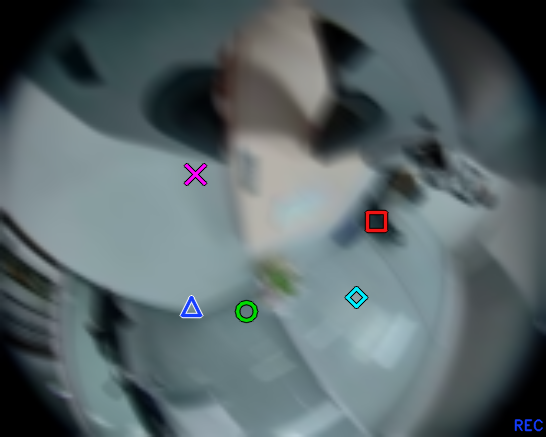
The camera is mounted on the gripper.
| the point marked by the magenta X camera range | 4.9 in |
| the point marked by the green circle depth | 24.6 in |
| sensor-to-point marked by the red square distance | 48.5 in |
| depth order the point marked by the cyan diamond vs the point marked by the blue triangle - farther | the point marked by the cyan diamond |
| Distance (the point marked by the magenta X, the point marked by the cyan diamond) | 41.9 in |
